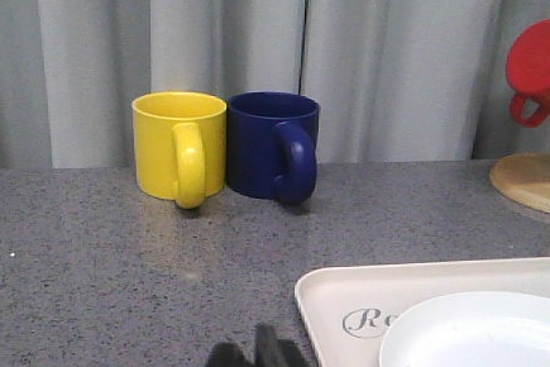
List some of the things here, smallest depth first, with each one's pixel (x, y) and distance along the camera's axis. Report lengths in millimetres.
1. yellow mug: [180, 137]; 536 mm
2. dark blue mug: [272, 137]; 559 mm

